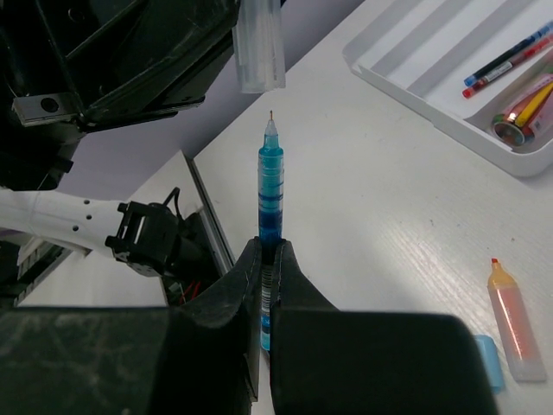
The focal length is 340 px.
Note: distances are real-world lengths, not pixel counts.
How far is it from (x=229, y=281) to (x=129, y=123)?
0.102 m

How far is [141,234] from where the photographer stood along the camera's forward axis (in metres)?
0.422

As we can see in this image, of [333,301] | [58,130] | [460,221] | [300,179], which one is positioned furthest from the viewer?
[300,179]

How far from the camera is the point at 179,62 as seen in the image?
0.356 feet

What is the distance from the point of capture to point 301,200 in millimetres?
490

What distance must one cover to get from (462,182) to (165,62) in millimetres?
356

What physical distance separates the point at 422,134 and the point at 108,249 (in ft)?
1.376

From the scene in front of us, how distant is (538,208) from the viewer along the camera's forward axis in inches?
12.71

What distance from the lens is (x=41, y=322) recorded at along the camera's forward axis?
33 millimetres

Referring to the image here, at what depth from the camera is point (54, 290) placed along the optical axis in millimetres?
753

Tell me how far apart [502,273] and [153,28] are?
1.102 feet

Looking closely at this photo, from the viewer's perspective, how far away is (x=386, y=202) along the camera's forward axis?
41.4 centimetres

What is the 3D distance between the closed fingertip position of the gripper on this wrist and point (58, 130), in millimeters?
162

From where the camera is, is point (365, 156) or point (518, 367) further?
point (365, 156)

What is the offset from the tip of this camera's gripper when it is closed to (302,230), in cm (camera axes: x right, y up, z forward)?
(3.2, -1.5, 31.5)

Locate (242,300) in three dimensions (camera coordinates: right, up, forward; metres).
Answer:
(-0.010, -0.023, 0.082)

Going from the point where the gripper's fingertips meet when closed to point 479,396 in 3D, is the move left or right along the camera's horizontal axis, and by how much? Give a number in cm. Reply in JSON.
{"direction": "right", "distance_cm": 2.3}

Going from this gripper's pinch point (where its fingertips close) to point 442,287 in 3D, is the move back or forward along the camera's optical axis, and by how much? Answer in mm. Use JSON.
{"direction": "forward", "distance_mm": 188}

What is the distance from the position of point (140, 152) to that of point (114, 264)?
0.763 ft

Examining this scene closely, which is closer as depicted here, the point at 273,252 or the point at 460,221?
the point at 273,252

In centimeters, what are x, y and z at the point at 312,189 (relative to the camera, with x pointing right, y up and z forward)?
(4.1, 2.2, 48.8)

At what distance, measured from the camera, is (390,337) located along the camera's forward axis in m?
0.032

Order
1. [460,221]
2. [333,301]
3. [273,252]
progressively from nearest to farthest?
[273,252] < [460,221] < [333,301]

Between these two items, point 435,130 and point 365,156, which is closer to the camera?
point 435,130

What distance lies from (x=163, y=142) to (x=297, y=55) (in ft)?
1.076

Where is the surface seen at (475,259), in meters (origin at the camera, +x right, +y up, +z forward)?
(0.189, -0.054, 0.332)

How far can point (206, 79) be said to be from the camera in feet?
0.455
